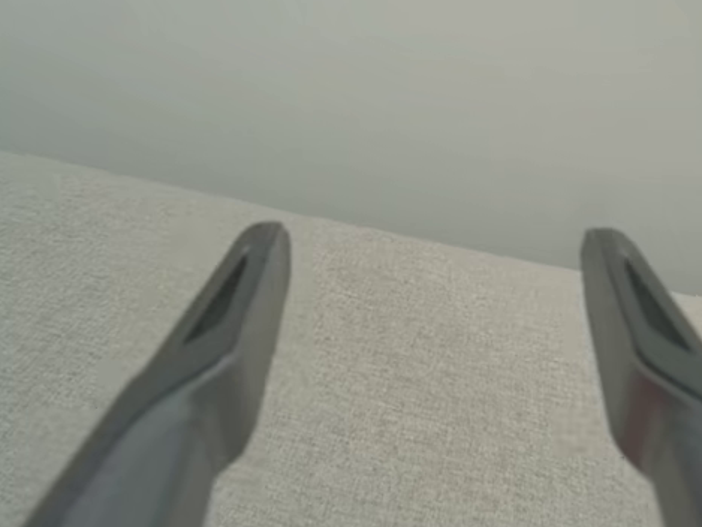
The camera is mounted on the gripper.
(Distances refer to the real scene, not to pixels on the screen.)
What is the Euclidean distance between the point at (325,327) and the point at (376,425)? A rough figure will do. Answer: Around 7cm, point to point.
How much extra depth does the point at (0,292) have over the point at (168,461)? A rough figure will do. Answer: Depth difference is 31cm.
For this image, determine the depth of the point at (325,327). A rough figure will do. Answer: It's roughly 39cm from the lens.
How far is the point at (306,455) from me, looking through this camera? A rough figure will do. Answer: About 32cm from the camera.
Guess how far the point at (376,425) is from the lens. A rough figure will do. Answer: 34cm.
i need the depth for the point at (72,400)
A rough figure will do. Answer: Looks like 33cm.
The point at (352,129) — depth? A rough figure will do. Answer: 67cm from the camera.
